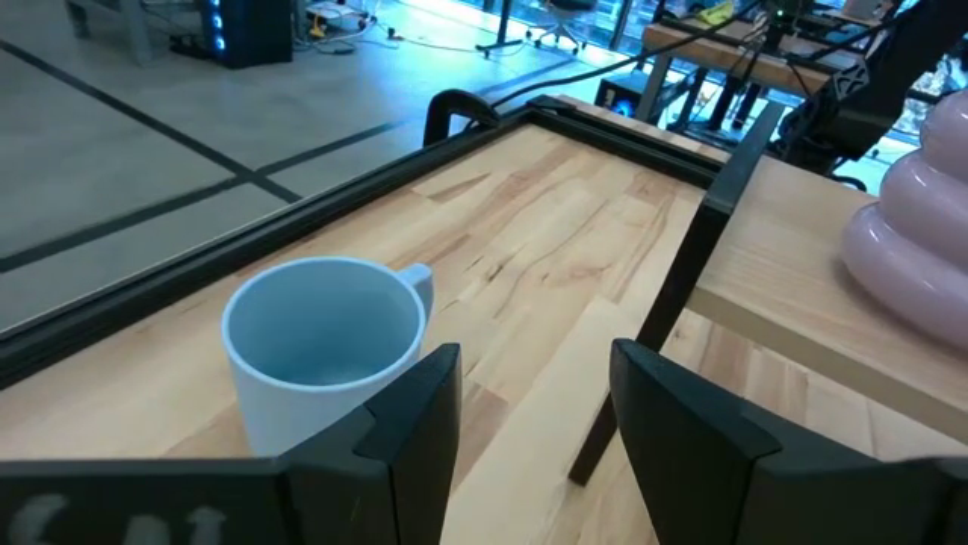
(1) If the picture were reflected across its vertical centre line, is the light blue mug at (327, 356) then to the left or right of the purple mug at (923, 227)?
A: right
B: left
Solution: A: right
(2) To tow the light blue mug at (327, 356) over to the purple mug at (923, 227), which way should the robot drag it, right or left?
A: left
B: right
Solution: B: right
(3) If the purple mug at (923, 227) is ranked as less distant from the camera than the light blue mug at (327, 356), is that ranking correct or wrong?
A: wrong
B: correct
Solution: B: correct
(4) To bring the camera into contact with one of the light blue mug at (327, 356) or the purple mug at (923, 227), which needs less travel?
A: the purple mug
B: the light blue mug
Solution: A: the purple mug
